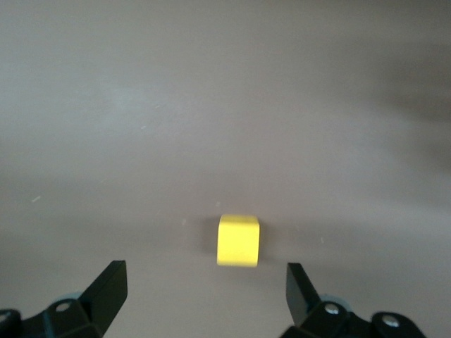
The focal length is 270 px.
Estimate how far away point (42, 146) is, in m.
0.39
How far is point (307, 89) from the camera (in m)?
0.37
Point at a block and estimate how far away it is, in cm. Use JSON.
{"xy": [238, 230], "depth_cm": 32.8}
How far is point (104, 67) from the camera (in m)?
0.38
